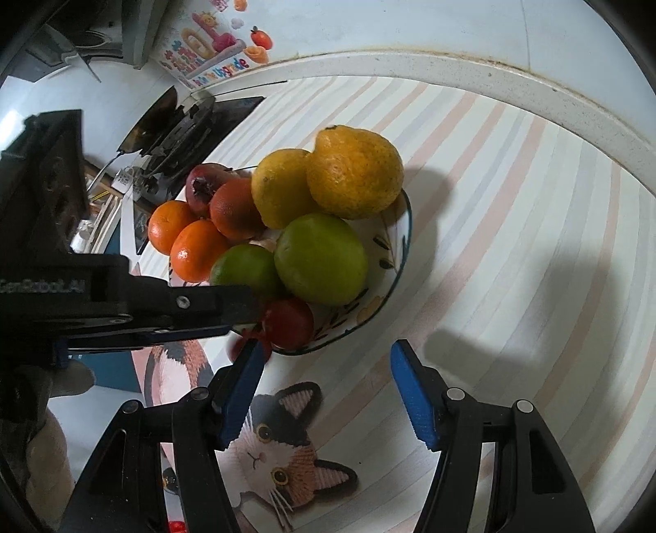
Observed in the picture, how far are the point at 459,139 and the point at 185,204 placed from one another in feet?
0.939

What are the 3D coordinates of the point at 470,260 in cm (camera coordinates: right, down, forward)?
(9.5, -1.2, 14.8)

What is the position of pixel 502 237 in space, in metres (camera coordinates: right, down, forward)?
(0.120, -0.029, 0.141)

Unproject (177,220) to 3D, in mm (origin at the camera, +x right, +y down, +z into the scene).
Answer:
(-158, -62, 231)

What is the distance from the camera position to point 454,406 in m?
0.068

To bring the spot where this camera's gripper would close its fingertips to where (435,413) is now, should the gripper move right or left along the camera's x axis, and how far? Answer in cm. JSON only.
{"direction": "right", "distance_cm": 3.4}

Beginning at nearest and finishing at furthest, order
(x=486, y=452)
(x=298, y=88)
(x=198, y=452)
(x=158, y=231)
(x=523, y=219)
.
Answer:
(x=198, y=452) → (x=486, y=452) → (x=523, y=219) → (x=158, y=231) → (x=298, y=88)

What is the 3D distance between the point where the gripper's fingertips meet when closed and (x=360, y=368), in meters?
0.042

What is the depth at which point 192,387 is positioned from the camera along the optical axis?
220 mm

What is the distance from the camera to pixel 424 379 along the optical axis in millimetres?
85

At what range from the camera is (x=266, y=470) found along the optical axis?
0.511 feet

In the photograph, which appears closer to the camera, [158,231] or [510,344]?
[510,344]

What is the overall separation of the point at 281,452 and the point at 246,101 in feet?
1.967

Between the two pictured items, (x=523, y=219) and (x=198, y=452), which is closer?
(x=198, y=452)

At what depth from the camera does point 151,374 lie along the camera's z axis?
264mm

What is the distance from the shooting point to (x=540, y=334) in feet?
0.363

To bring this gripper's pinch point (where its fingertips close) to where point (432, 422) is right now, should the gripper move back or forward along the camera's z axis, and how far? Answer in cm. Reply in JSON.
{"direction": "back", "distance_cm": 6.3}

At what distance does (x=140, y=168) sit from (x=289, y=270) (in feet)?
3.861

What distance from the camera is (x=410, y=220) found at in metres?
0.145

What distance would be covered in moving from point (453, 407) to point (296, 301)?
10.5 cm

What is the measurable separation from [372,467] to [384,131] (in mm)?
288

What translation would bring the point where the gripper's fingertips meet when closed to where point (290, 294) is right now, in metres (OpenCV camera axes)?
(-0.023, -0.027, 0.028)

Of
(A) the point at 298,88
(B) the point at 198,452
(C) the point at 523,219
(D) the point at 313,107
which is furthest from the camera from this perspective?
(A) the point at 298,88

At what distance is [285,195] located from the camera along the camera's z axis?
162 millimetres

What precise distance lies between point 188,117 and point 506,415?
0.770m

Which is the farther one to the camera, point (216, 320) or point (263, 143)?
point (263, 143)

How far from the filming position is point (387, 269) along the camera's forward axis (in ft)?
0.489
